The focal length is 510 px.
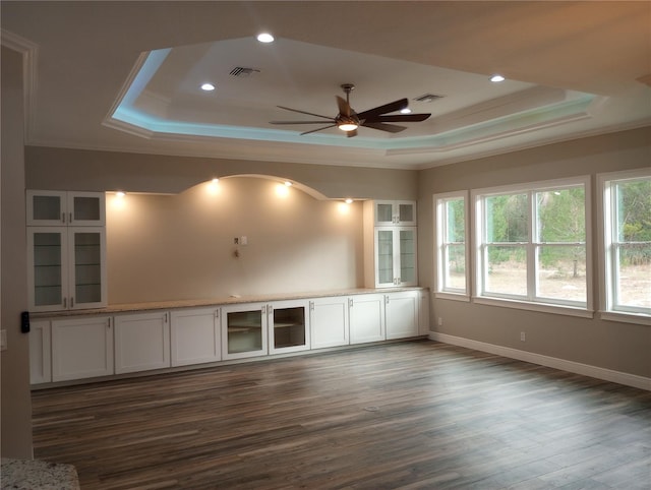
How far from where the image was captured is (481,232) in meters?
7.23

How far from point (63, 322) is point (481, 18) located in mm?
5136

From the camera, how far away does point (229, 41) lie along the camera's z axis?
13.0ft

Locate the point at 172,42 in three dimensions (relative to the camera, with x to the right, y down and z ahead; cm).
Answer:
(-92, -122, 308)

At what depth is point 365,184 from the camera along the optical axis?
25.6ft

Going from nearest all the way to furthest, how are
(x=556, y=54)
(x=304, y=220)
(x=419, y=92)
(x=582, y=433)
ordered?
1. (x=556, y=54)
2. (x=582, y=433)
3. (x=419, y=92)
4. (x=304, y=220)

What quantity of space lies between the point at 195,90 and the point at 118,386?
3.36 metres

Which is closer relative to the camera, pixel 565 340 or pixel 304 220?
pixel 565 340

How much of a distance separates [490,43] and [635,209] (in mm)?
3239

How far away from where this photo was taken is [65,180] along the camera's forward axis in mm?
5891

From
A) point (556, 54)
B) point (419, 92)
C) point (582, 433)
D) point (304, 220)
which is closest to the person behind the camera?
point (556, 54)

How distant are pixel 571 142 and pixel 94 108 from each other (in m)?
5.09

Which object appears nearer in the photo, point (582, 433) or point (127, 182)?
point (582, 433)

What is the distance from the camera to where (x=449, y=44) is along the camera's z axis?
3.21 meters

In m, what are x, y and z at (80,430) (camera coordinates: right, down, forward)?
(-2.10, 1.59, 4.41)

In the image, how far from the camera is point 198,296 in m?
6.94

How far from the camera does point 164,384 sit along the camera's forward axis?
5.81 m

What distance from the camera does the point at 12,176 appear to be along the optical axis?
3006mm

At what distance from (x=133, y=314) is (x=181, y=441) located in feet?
7.58

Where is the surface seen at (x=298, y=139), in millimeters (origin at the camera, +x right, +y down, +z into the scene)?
(-344, -1344, 6551)

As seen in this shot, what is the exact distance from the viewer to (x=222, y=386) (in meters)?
5.68

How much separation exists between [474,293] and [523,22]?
488 centimetres

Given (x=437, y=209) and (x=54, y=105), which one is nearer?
(x=54, y=105)
